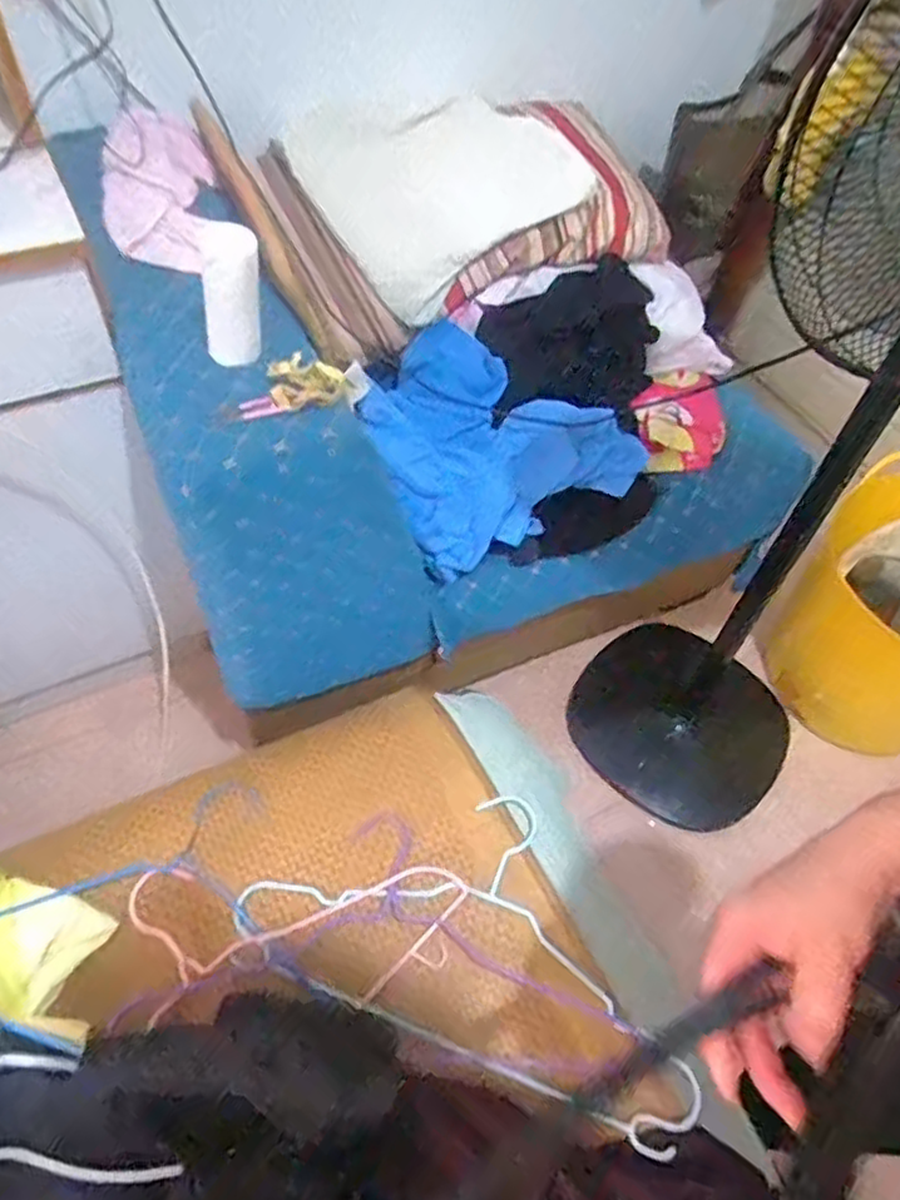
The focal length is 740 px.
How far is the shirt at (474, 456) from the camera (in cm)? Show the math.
Edge pixels: (417, 546), (637, 437)
Actual size ~ 36.8 cm
Size in the image = sqrt((637 - 417)**2 + (546 - 437)**2) = 246 px
Depth = focal length * actual size / size in the image = 740 * 36.8 / 246 = 110.7 cm
